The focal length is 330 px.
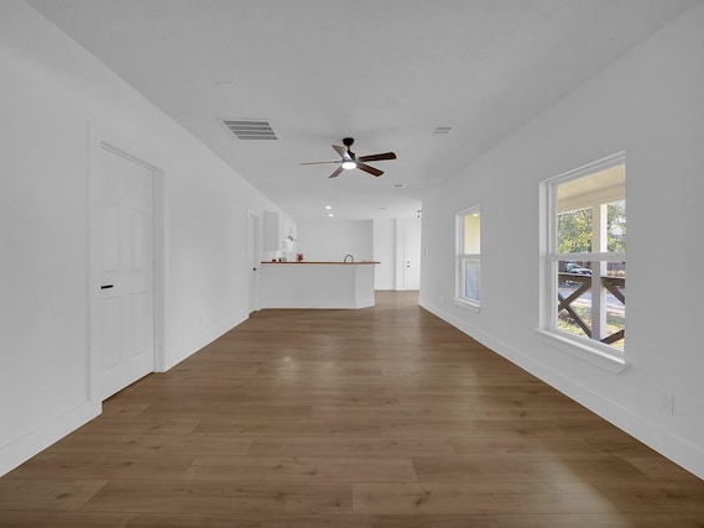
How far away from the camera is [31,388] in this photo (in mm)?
1852

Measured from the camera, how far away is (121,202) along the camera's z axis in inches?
109

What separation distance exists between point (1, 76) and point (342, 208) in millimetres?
7443

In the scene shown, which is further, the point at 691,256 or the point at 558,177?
the point at 558,177

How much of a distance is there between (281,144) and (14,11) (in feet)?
7.86

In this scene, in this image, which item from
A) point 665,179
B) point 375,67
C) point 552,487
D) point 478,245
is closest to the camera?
point 552,487

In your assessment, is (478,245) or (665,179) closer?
(665,179)

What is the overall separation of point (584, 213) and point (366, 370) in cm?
245

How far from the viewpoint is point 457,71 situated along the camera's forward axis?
8.02ft

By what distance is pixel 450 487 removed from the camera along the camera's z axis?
5.40ft

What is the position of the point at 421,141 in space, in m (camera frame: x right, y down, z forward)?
(0.82, -1.45, 3.91)

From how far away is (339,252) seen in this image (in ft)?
38.5

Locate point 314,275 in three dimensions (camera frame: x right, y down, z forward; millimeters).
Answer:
(-842, 253, 7468)

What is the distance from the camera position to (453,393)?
2.80 m

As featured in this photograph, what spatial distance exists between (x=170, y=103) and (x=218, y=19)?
1.33 metres

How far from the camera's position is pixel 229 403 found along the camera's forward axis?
2.58 meters

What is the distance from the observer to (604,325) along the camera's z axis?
2.63 m

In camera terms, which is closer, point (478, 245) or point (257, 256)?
point (478, 245)

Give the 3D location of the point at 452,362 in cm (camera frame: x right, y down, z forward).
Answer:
(110, 109, 363)

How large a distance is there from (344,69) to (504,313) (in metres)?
3.10

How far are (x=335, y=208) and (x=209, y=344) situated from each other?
5520 millimetres

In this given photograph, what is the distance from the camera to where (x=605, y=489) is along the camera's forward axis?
5.41ft

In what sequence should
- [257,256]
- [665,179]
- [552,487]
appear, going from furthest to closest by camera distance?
[257,256] → [665,179] → [552,487]
